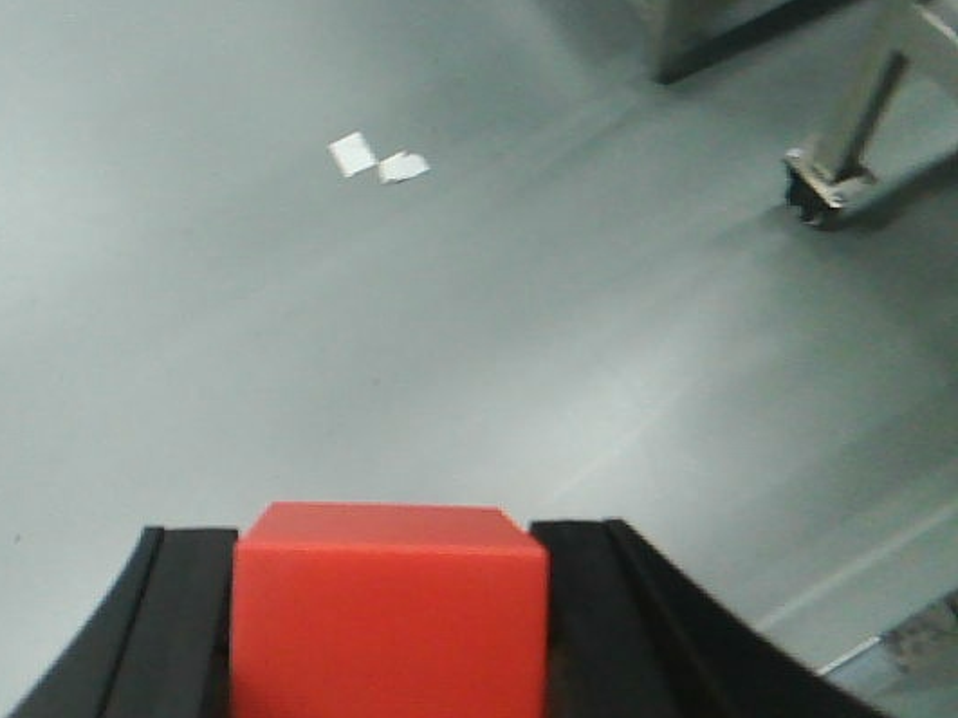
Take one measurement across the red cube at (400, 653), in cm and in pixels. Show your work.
True span ≈ 3.3 cm
Edge pixels: (231, 653), (543, 653)
Apparent span = 543 − 231 = 312 px
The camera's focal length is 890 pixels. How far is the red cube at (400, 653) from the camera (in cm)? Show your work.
Depth = focal length × true span / apparent span = 890 × 3.3 / 312 = 9.4 cm
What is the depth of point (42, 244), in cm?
142.4
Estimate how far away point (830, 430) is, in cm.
100.6
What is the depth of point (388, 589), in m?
0.10
